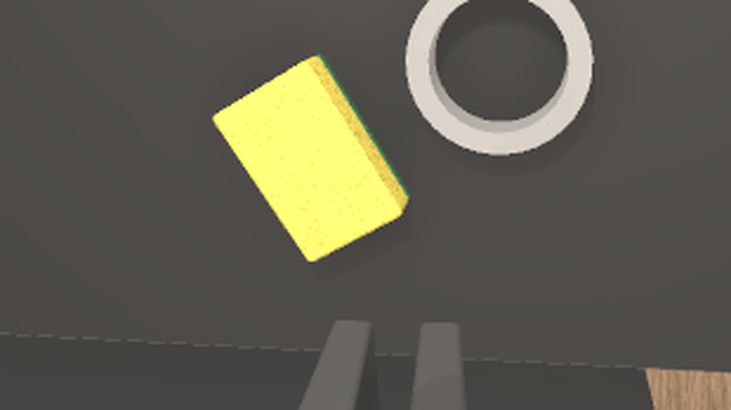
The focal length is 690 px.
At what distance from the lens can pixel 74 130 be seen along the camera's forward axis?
465 mm

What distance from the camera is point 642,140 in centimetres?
38.0

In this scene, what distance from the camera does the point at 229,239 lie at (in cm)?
46.8

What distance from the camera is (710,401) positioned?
1.321 meters

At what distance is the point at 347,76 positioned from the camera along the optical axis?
1.340 feet

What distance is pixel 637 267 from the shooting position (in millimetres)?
409

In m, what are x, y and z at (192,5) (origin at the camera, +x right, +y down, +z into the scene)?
(-0.101, -0.118, 0.415)

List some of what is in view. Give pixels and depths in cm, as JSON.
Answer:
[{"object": "sponge", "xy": [314, 159], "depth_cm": 39.9}]

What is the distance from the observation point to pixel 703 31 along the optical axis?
1.147ft

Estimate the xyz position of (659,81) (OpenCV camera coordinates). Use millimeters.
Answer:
(164, -69, 365)

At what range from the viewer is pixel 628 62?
1.199 feet
